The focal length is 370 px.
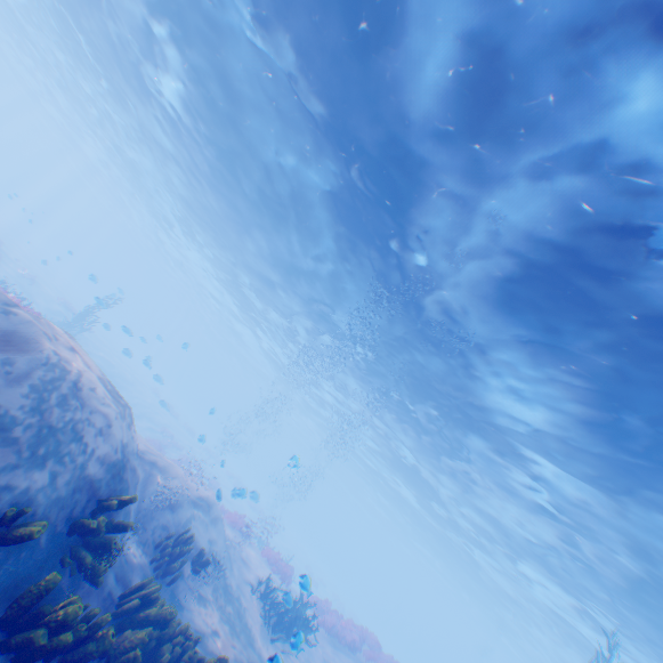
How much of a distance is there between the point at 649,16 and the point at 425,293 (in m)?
9.18

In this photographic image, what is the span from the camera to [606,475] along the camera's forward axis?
13.3m

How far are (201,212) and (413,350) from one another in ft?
66.1

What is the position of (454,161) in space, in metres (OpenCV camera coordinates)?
(3.17, -4.40, 9.45)

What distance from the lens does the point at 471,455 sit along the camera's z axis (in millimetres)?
20558

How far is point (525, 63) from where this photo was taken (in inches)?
276

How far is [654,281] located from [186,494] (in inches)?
490

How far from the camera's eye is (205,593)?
8.83 meters

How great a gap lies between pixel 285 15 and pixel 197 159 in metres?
13.3

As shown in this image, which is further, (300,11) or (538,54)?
(300,11)

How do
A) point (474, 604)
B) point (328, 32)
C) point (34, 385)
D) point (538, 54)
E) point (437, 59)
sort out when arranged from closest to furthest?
point (34, 385)
point (538, 54)
point (437, 59)
point (328, 32)
point (474, 604)

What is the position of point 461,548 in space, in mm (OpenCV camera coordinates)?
(12622, 21107, 36387)

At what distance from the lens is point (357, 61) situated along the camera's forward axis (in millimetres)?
9542

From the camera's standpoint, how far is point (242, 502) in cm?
3768

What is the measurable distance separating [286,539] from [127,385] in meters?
29.6

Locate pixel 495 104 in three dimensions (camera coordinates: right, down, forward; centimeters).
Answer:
(352, -489, 786)

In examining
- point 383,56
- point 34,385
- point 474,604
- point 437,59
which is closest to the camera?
point 34,385

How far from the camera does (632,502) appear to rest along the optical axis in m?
13.2

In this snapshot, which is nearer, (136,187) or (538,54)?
(538,54)

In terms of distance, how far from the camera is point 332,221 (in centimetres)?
1542

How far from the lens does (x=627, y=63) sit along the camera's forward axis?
6.04 meters

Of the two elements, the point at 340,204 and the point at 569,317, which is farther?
the point at 340,204

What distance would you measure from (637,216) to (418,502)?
118 ft
